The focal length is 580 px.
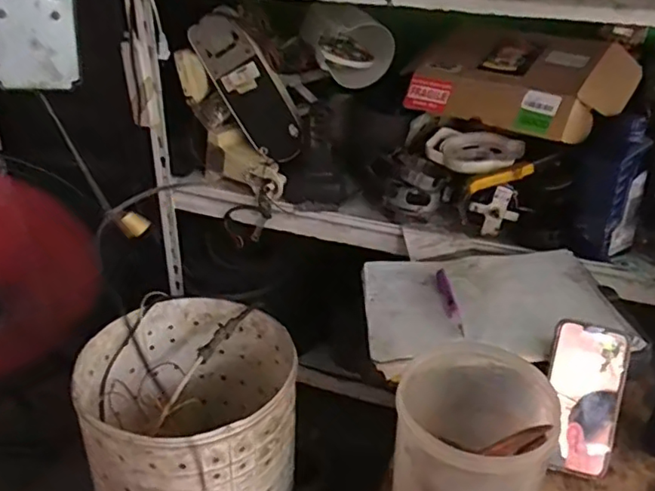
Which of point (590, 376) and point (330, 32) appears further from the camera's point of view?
point (330, 32)

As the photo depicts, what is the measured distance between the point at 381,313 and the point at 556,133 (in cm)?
37.9

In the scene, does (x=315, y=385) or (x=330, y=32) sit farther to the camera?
(x=315, y=385)

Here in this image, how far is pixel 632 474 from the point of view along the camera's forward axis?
637 millimetres

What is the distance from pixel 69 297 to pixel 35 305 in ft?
0.17

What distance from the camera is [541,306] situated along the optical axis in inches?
29.11

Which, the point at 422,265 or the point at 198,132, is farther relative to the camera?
the point at 198,132

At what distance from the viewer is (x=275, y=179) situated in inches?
38.50

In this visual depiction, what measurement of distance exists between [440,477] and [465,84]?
2.096 ft

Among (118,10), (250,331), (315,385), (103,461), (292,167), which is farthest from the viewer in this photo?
(315,385)

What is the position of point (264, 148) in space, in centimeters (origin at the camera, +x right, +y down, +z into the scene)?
(-11.0, -17.1, 101.0)

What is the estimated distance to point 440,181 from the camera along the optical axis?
90.0 cm

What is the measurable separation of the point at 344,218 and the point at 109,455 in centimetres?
52.0

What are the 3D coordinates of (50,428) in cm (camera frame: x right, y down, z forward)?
(-53.7, 35.4, 113.0)

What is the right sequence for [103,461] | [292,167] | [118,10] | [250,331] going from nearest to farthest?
[103,461], [250,331], [118,10], [292,167]

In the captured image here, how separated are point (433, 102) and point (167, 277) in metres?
0.62

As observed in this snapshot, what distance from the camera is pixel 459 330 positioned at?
2.269ft

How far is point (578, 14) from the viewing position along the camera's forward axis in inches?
28.11

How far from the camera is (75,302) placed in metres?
1.01

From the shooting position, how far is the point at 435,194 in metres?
0.91

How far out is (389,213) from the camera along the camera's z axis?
931mm

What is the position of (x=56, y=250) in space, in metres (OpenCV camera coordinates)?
(-0.441, 0.008, 0.943)

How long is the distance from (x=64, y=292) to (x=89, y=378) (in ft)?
1.06
